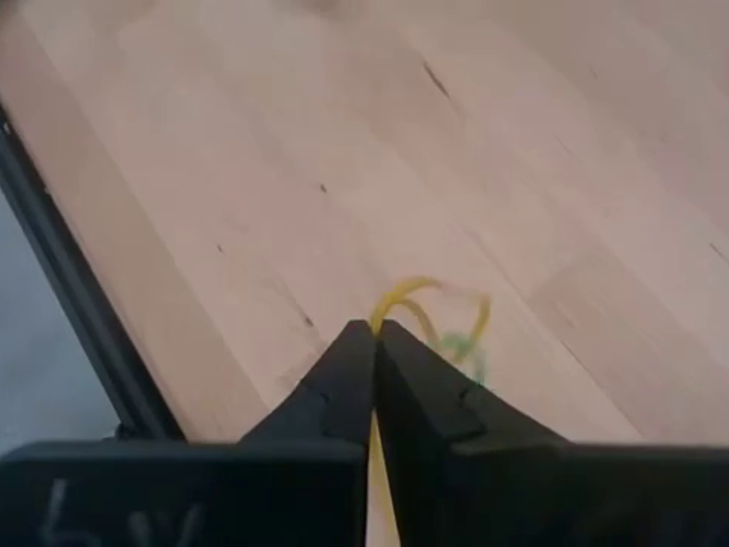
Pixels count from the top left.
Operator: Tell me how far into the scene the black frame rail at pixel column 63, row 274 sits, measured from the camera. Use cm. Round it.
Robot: Approximately 30 centimeters.
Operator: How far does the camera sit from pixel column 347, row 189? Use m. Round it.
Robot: Estimated at 0.28 meters.
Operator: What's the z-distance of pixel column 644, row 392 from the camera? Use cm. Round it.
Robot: Its depth is about 24 centimeters.
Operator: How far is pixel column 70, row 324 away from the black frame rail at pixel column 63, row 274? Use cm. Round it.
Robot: Looks like 3 centimeters.
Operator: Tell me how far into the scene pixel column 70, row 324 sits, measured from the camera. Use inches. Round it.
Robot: I'd estimate 12 inches.
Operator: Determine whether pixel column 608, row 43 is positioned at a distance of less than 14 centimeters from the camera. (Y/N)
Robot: N
